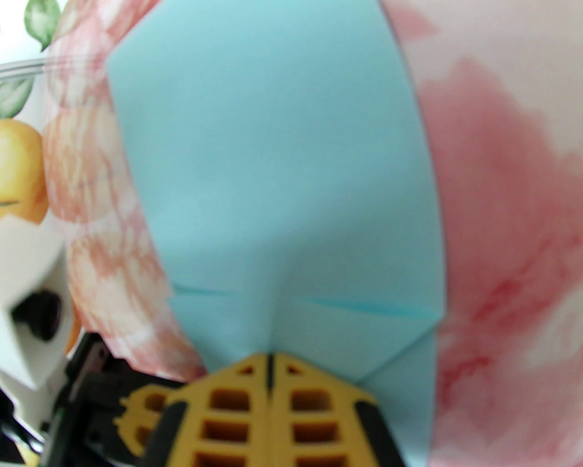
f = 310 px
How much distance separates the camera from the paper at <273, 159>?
That's 7.4 centimeters.
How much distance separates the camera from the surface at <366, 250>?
That's 6.4 centimeters.
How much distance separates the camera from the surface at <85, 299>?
That's 36.7 centimeters.
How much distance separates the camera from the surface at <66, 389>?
That's 9.8 centimeters.
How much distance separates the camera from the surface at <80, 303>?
That's 43.5 centimeters.
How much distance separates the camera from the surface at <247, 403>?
That's 7.2 centimeters.
